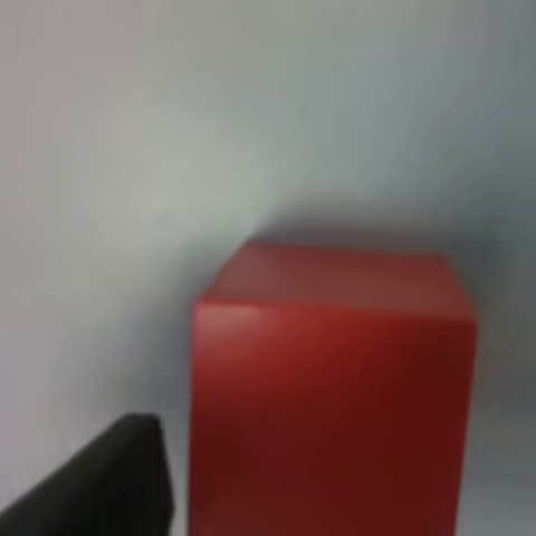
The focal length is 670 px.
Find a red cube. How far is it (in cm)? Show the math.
Location: (336, 336)
Edges: (192, 387), (470, 393)
Span in pixels = sqrt((470 - 192)^2 + (393 - 387)^2) = 278 px
Actual span: about 4.0 cm
Distance = focal length * actual span / span in pixels = 670 * 4.0 / 278 = 9.6 cm
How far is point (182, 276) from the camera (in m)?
0.129
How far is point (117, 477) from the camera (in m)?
0.099
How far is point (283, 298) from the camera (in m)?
0.096
